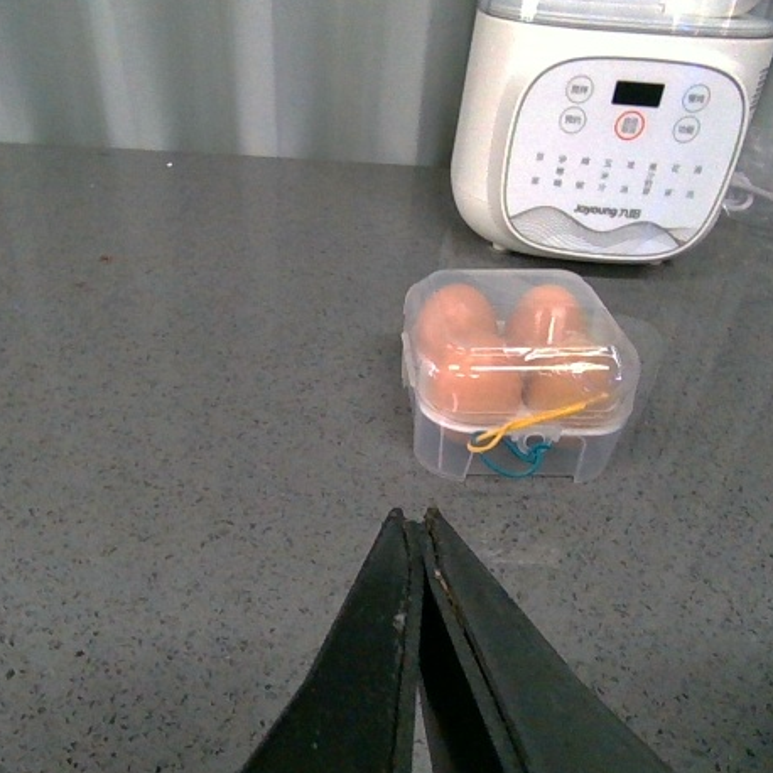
Sideways adjustment for the egg @ (x=549, y=314)? In cm, please. Reply in plain English.

Estimate: 9.2 centimetres right.

In gripper-forward terms, how far away is the egg @ (x=549, y=314) from the tips? In cm, please. Reply in plain English.

Looks like 22.7 centimetres.

